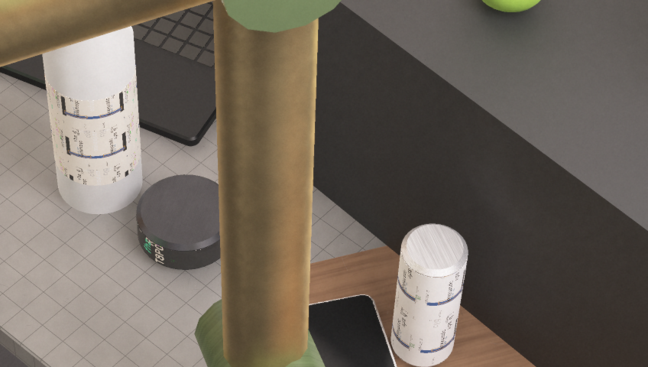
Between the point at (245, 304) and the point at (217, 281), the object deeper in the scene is the point at (217, 281).
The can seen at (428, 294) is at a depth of 1.45 m.
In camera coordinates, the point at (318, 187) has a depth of 1.65 m.
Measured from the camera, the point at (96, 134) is 1.54 m away.
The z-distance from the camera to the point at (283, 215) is 1.18 m.
